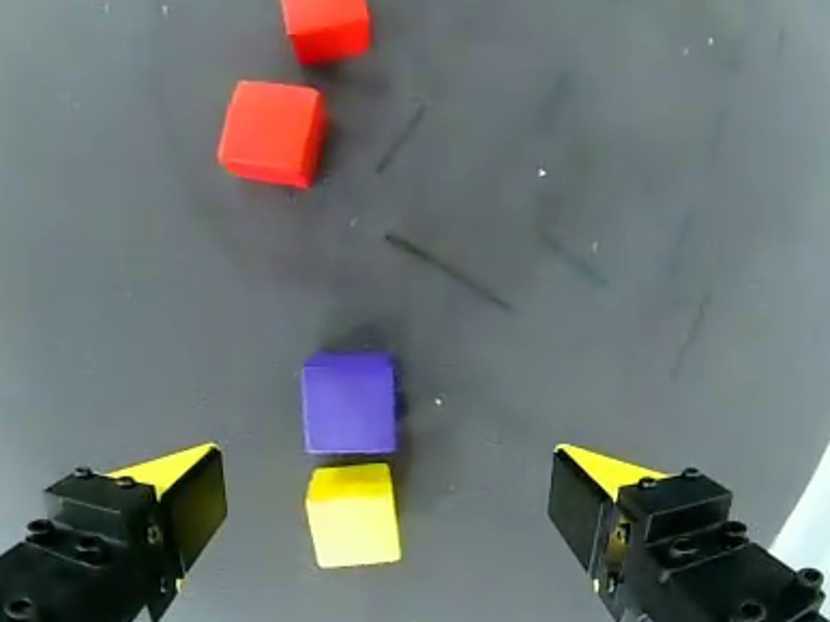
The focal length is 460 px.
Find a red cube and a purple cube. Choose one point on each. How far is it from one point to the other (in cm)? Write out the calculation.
Red cube: at (327, 13), depth: about 14.3 cm
Purple cube: at (344, 389), depth: about 14.3 cm
Offset across the image: about 13.4 cm
Depth offset = 14.3 - 14.3 = 0.0 cm
Total distance = sqrt(offset across the image^2 + depth offset^2) = sqrt(13.4^2 + 0.0^2) = 13.4 cm
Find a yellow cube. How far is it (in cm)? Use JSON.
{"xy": [350, 502], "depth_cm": 14.4}
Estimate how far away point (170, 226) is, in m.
0.169
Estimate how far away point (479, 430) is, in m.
0.179
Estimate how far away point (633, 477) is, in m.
0.076
